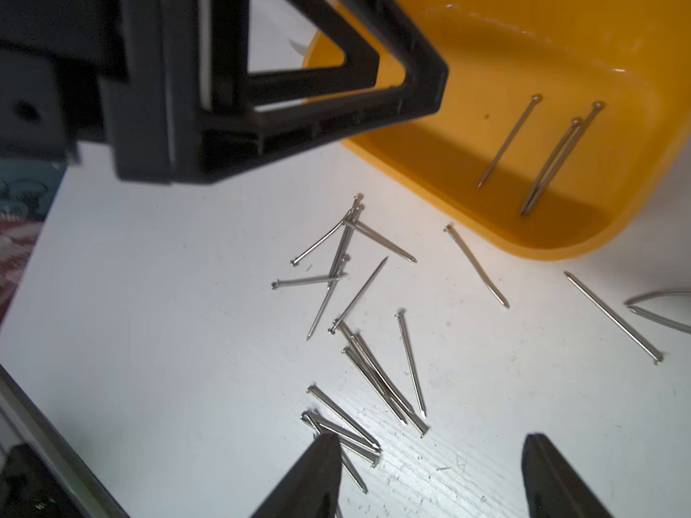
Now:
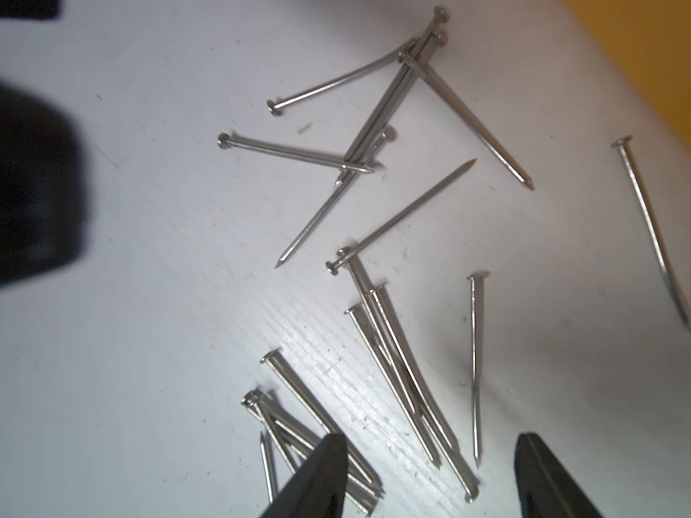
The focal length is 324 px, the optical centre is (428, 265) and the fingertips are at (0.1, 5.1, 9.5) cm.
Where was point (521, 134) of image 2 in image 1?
[404, 238]
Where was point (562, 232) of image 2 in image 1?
[434, 278]
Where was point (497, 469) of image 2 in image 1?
[436, 417]
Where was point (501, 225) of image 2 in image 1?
[406, 284]
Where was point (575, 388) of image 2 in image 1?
[462, 356]
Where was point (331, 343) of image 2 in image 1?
[339, 372]
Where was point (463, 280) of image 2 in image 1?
[394, 317]
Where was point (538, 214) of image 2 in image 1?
[421, 273]
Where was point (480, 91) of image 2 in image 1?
[381, 225]
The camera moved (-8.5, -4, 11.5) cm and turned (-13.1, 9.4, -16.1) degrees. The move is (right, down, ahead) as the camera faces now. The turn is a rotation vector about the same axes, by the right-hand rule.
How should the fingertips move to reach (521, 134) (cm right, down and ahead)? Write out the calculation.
Match in image 1: (404, 238)
Lens distortion: small
Corrected for the turn = (404, 238) rotated by (13.1, -9.4, 16.1) degrees = (367, 146)
Parallax in x = 367 - 521 = -154 px
Pixels from centre = 367 - 428 = -61 px
Depth = (focal length * move right - pixels from centre * move ahead) / parallax = (324 * (-8.5) - (-61) * 11.5) / (-154) = (-2754 - (-701.5)) / (-154) = -2052.5 / (-154) = 13.3 cm
Right of the camera: about 3.8 cm
Down from the camera: about -5.0 cm
Offset = (right, down, depth) - fingertips = (3.8, -5.0, 13.3) - (0.1, 5.1, 9.5) = (3.7, -10.1, 3.8) cm
Would the fingertips close on that exact spot? no
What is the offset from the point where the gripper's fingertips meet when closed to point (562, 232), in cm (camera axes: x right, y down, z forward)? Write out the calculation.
Match in image 1: (434, 278)
Lens distortion: small
Corrected for the turn = (434, 278) rotated by (13.1, -9.4, 16.1) degrees = (387, 197)
Parallax in x = 387 - 562 = -175 px
Pixels from centre = 387 - 428 = -41 px
Depth = (focal length * move right - pixels from centre * move ahead) / parallax = (324 * (-8.5) - (-41) * 11.5) / (-175) = (-2754 - (-471.5)) / (-175) = -2282.5 / (-175) = 13.0 cm
Right of the camera = (x - centre x) * depth / focal length = (562 - 428) * 13.0 / 324 = 5.4 cm
Down from the camera = (y - centre y) * depth / focal length = (232 - 265) * 13.0 / 324 = -1.3 cm
Offset = (right, down, depth) - fingertips = (5.4, -1.3, 13.0) - (0.1, 5.1, 9.5) = (5.3, -6.4, 3.5) cm
Would the fingertips close on that exact spot? no
